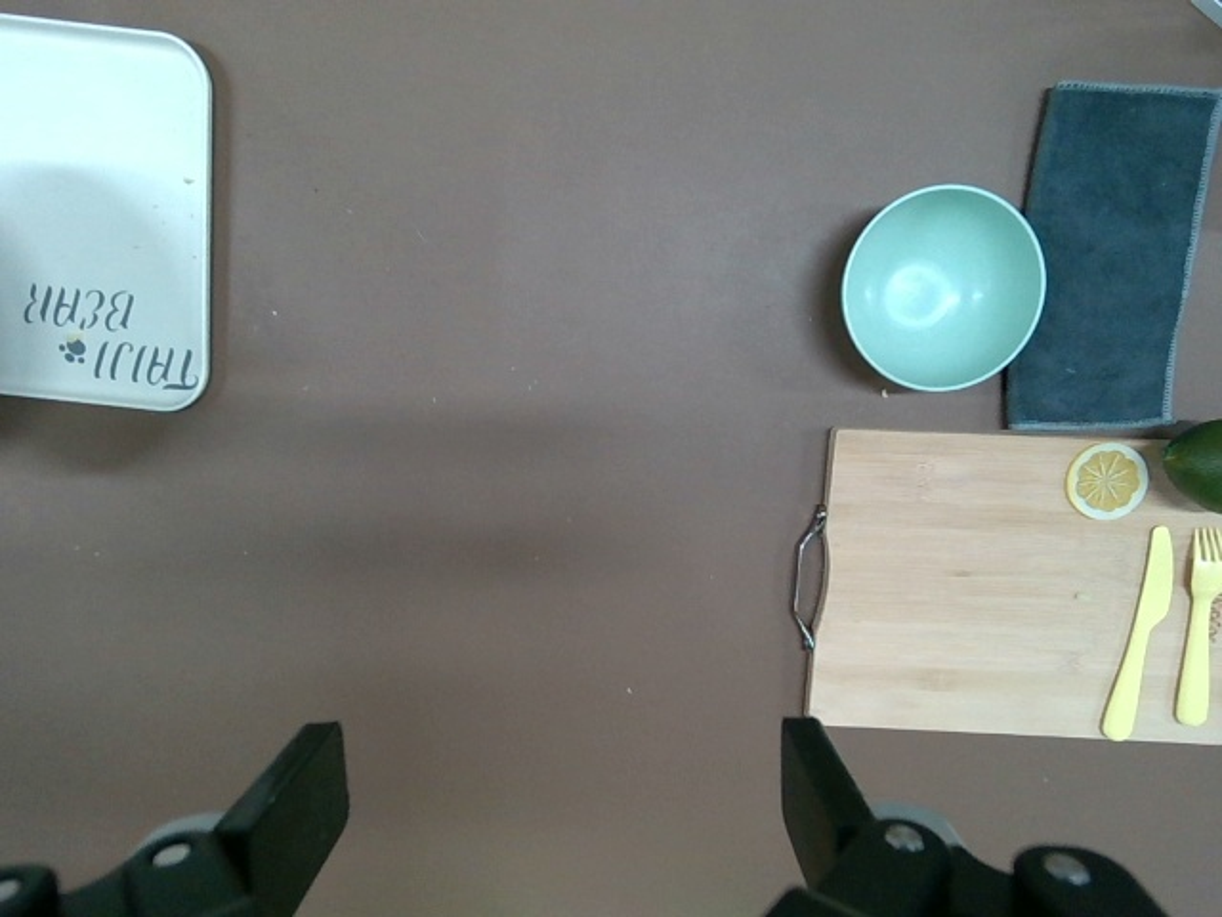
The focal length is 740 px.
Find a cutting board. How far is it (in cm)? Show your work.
Position in the image: (982, 602)
Endpoints: (1013, 732), (1028, 436)
Size in pixels = sqrt((1028 - 1013)**2 + (732 - 436)**2) = 296 px
Real size ~ 23.6 cm
Distance from the camera = focal length * real size / size in pixels = 740 * 23.6 / 296 = 59.0 cm
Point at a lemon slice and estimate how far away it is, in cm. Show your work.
Position in the image: (1110, 476)
Endpoints: (1066, 481), (1148, 481)
Size in pixels = 1148 - 1066 = 82 px
Real size ~ 6.0 cm
Distance from the camera = focal length * real size / size in pixels = 740 * 6.0 / 82 = 54.1 cm
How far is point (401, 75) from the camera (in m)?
0.52
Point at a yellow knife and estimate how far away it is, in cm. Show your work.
Position in the image: (1159, 564)
Endpoints: (1115, 740), (1169, 533)
Size in pixels = sqrt((1169 - 1115)**2 + (740 - 533)**2) = 214 px
Real size ~ 16.9 cm
Distance from the camera = focal length * real size / size in pixels = 740 * 16.9 / 214 = 58.4 cm
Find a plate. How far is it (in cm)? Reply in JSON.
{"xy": [104, 106], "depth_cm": 52.8}
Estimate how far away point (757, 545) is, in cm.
57.1
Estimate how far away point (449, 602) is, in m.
0.58
